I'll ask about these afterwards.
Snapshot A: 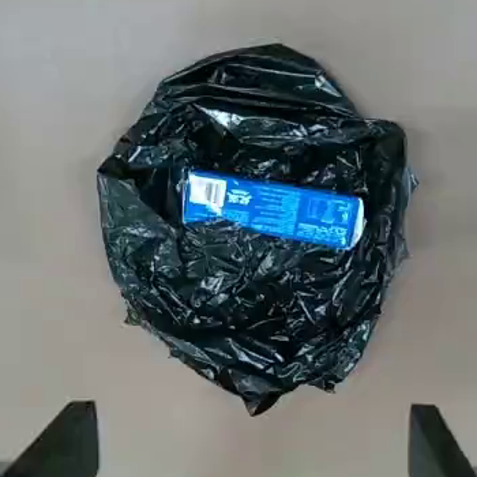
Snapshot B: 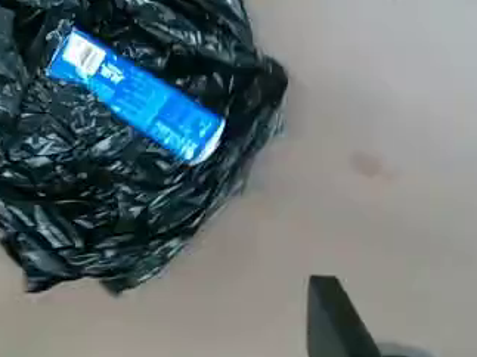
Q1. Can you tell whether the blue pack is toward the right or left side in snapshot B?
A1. left

